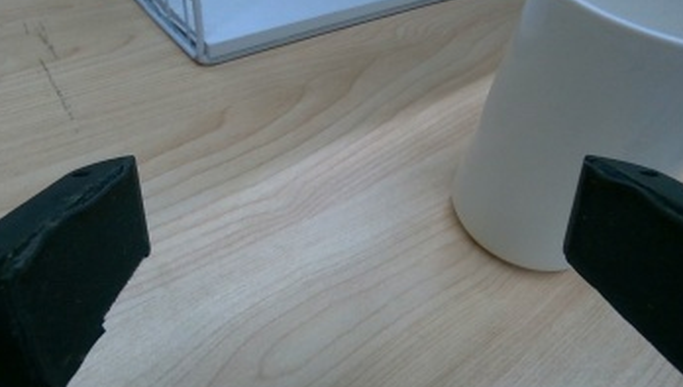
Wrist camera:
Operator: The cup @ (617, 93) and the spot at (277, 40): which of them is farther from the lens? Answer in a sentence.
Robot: Out of the cup @ (617, 93) and the spot at (277, 40), the one further from the camera is the spot at (277, 40).
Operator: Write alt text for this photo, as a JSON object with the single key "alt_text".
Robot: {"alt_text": "A plain white cup-like object on a light wood-grain surface, seen between dark gripper fingers, with part of a wire-framed object at the top."}
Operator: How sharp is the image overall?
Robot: Slightly soft and grainy
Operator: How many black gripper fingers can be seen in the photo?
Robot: Two black gripper fingers can be seen.
